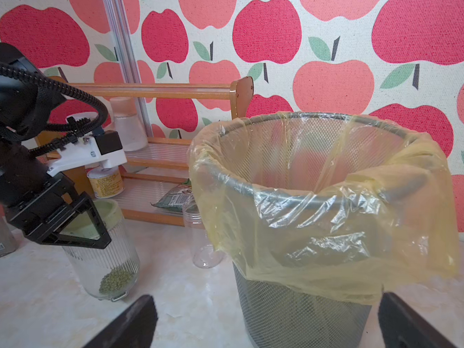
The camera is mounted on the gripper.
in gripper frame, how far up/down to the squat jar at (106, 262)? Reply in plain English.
In the tool frame, the vertical correction needed to align with the squat jar at (106, 262) is 16.8 centimetres down.
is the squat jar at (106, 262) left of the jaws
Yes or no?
yes
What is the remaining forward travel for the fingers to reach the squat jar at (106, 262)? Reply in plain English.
For the fingertips to be even with the squat jar at (106, 262), the arm must advance 18.5 centimetres.
